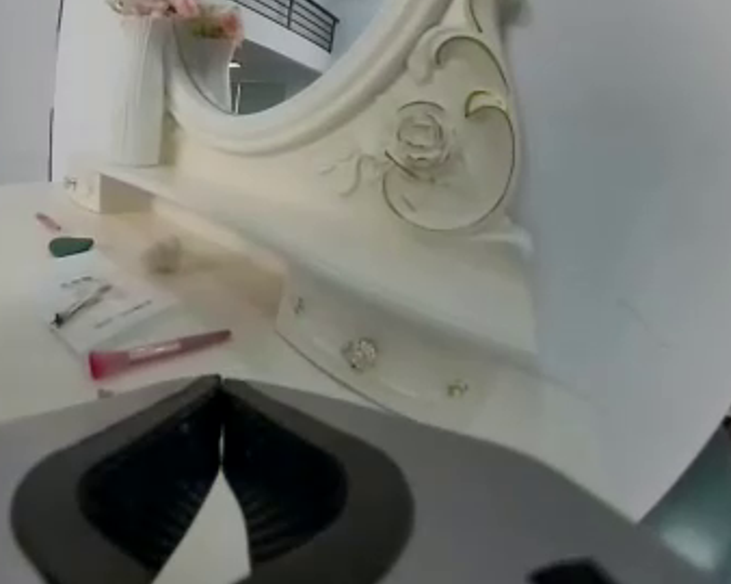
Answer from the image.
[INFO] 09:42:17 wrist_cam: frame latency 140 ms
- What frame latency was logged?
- 140 ms
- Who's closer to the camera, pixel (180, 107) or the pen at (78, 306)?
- The pen at (78, 306).
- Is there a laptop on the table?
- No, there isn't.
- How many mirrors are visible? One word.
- One
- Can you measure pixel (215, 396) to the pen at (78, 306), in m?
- About 0.224m.
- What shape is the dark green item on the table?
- Roughly oval
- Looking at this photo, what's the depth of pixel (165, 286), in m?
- About 0.286m.
